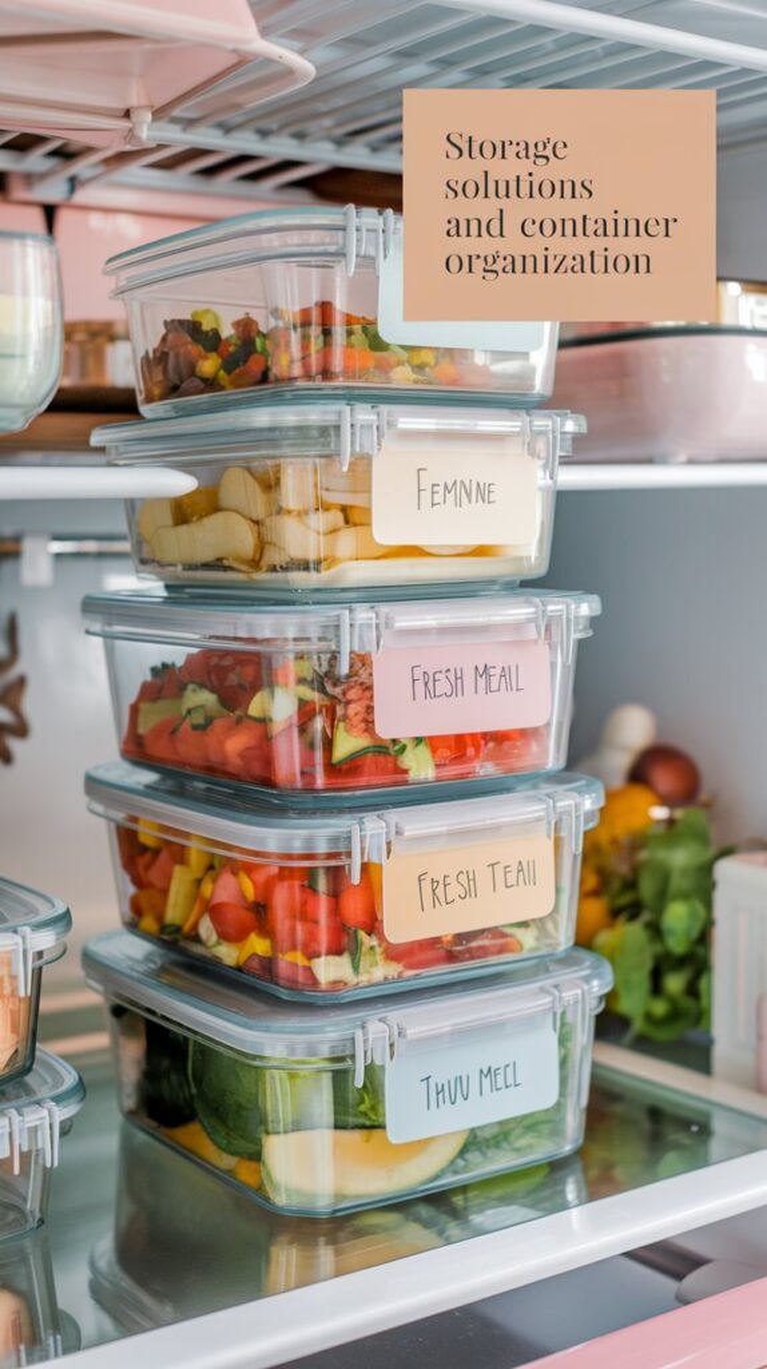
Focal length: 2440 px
The range from the camera to the plastic storage bin at <350, 1076> is 0.981 m.
Between the leafy green vegetable at <662, 925> and the container lid at <329, 1022>, the nearer to the camera turns out to be the container lid.
Measured end to end, the container lid at <329, 1022> is approximately 0.211 m.
The fresh produce pile at <294, 915> is at a depth of 0.978 m.
Physically, the fresh produce pile at <294, 915> is about 0.176 m in length.
